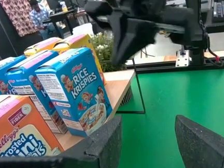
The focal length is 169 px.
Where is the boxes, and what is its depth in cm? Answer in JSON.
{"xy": [78, 93], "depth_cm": 23.2}
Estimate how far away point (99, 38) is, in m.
0.495
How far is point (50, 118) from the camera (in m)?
0.264
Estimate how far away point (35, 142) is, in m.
0.160
